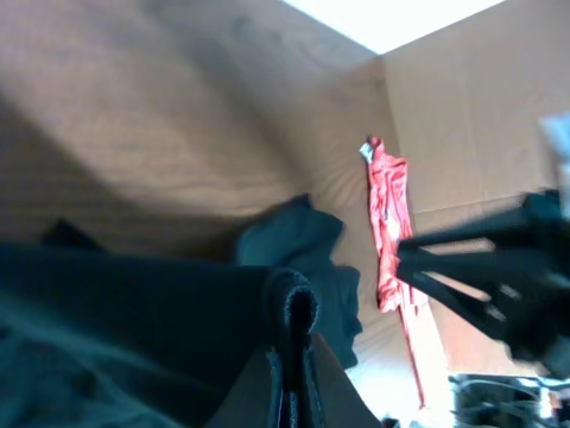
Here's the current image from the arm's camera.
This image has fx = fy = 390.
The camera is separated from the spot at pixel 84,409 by 27.4 cm.
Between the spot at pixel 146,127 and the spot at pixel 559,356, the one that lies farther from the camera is the spot at pixel 146,127.
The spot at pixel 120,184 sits 34.9 cm from the camera.
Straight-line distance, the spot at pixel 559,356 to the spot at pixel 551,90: 75.4 cm.
